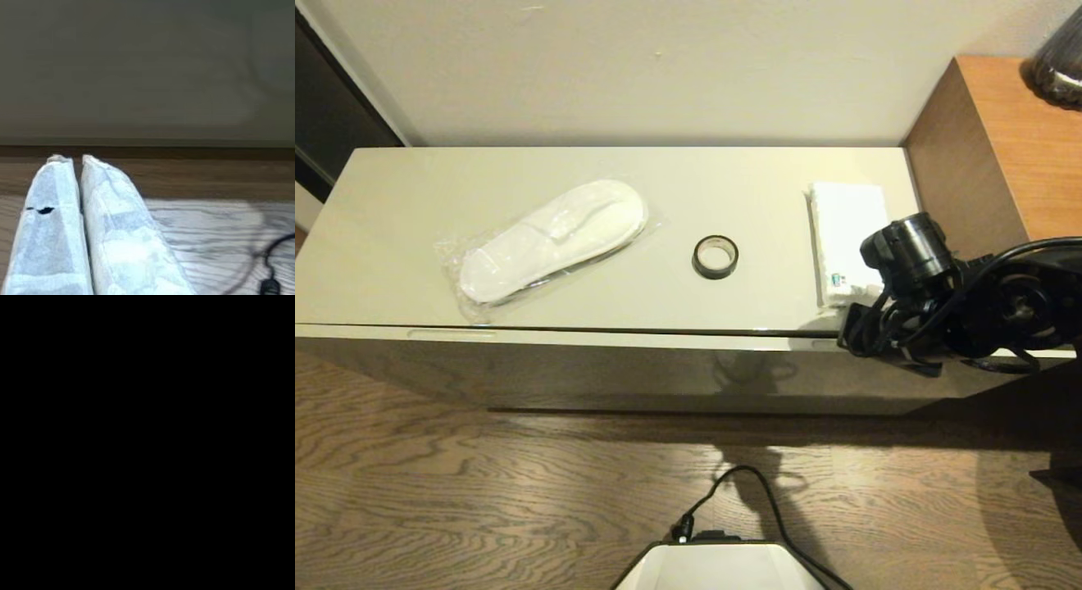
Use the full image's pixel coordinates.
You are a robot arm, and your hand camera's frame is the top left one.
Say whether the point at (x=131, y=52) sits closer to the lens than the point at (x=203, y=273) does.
Yes
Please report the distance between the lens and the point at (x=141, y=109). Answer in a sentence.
Along the camera's viewing axis, the point at (x=141, y=109) is 81.9 cm out.
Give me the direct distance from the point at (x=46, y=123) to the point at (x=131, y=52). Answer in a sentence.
The point at (x=46, y=123) and the point at (x=131, y=52) are 21.3 cm apart.
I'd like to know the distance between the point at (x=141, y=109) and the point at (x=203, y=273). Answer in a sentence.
A string stretched from the point at (x=141, y=109) to the point at (x=203, y=273) would measure 28.3 cm.
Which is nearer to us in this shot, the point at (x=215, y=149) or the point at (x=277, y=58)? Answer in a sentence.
For the point at (x=215, y=149) versus the point at (x=277, y=58), closer to the camera is the point at (x=277, y=58).
